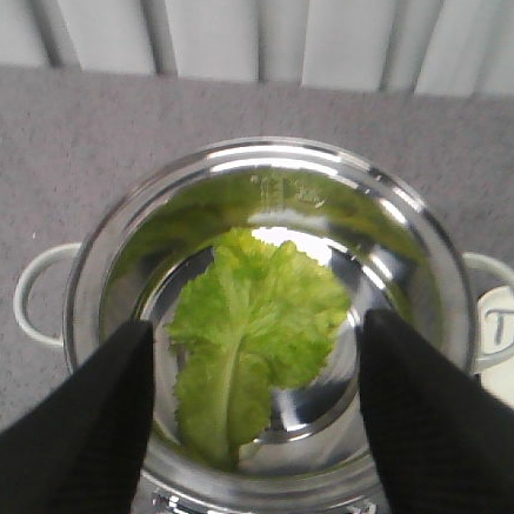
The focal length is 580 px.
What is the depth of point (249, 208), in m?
0.434
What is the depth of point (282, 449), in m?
0.347
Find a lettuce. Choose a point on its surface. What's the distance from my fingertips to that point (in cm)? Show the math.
Where the fingertips would meet: pixel (255, 354), depth ≈ 12.0 cm
Lettuce: pixel (257, 320), depth ≈ 38.8 cm
Ahead = object depth - fingertip depth = 38.8 - 12.0 = 26.8 cm
Right of the fingertips ≈ 0.1 cm
Down from the fingertips ≈ 4.5 cm
Straight-line distance = sqrt(ahead^2 + right^2 + down^2) = sqrt(26.8^2 + 0.1^2 + 4.5^2) = 27.2 cm
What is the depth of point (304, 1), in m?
0.569
